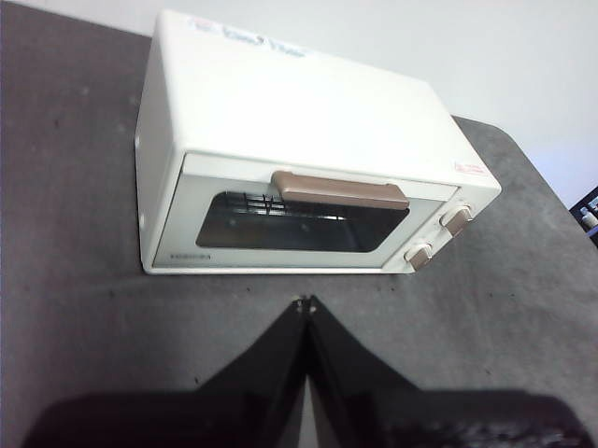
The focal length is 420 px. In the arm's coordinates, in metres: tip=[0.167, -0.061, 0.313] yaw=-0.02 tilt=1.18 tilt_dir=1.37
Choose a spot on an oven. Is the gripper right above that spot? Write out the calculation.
Oven: pixel (299, 159)
Where the gripper would land: below the picture
Gap right in the picture ~ 0.036 m
Gap up in the picture ~ 0.227 m
Picture right, in the arm's axes = (cos(yaw), sin(yaw)) = (cos(-0.02), sin(-0.02)) = (1.000, -0.020)
Picture up, in the arm's axes = (-sin(yaw), cos(yaw)) = (0.020, 1.000)
Move = gap right * picture right + gap up * picture up = 0.036 * (1.000, -0.020) + 0.227 * (0.020, 1.000) = (0.041, 0.226) m
New position = tip + move = (0.167, -0.061) + (0.041, 0.226) = (0.208, 0.165) m
Distance to move = sqrt(0.041**2 + 0.226**2) = 0.230 m
Lined up (within 0.02 m)? 0.230 >= 0.02, so no
